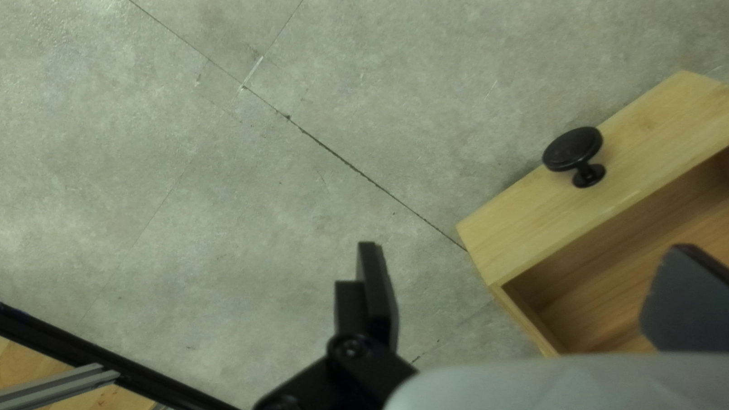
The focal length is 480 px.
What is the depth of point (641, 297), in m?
0.362
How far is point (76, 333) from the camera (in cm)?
47.9
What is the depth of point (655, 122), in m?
0.267
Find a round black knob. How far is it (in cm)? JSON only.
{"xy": [573, 148], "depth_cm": 26.3}
